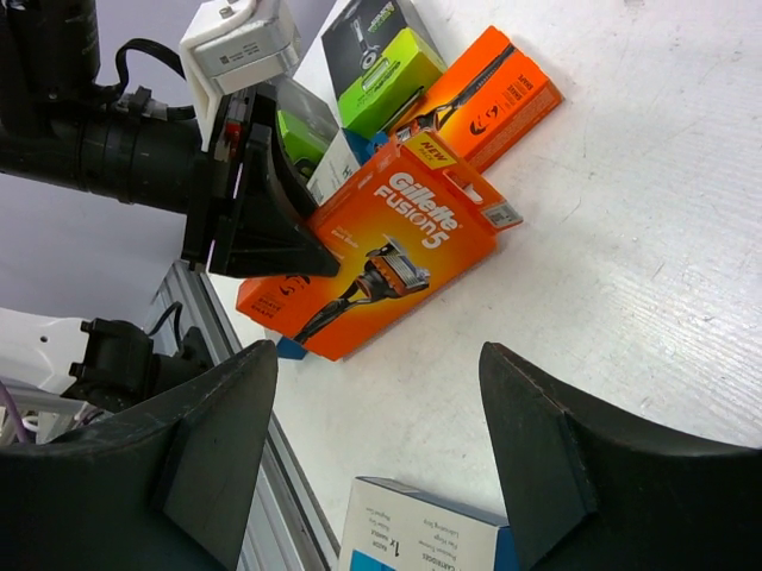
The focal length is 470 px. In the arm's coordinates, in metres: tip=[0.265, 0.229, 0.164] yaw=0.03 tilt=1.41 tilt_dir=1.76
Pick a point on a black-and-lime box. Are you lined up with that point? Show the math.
Black-and-lime box: pixel (382, 56)
Where the gripper would land if lowered straight down: (583, 417)
Gap right in the image: about -0.094 m
Gap up in the image: about 0.330 m
Image right, in the arm's axes = (cos(yaw), sin(yaw)) = (cos(0.03), sin(0.03)) = (1.000, 0.030)
Image up, in the arm's axes = (-sin(yaw), cos(yaw)) = (-0.030, 1.000)
Move = gap right * image right + gap up * image up = -0.094 * (1.000, 0.030) + 0.330 * (-0.030, 1.000) = (-0.104, 0.327) m
Target = tip + move = (0.265, 0.229) + (-0.104, 0.327) = (0.161, 0.556) m
Distance to move = sqrt((-0.104)^2 + 0.327^2) = 0.343 m
Lined up (within 0.02 m)? 0.343 >= 0.02, so no
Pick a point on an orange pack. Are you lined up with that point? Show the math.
Orange pack: pixel (493, 95)
Where the gripper would land if lowered straight down: (583, 417)
Gap right in the image: about -0.009 m
Gap up in the image: about 0.234 m
Image right, in the arm's axes = (cos(yaw), sin(yaw)) = (cos(0.03), sin(0.03)) = (1.000, 0.030)
Image up, in the arm's axes = (-sin(yaw), cos(yaw)) = (-0.030, 1.000)
Move = gap right * image right + gap up * image up = -0.009 * (1.000, 0.030) + 0.234 * (-0.030, 1.000) = (-0.016, 0.234) m
Target = tip + move = (0.265, 0.229) + (-0.016, 0.234) = (0.249, 0.463) m
Distance to move = sqrt((-0.016)^2 + 0.234^2) = 0.235 m
Lined up (within 0.02 m)? 0.235 >= 0.02, so no
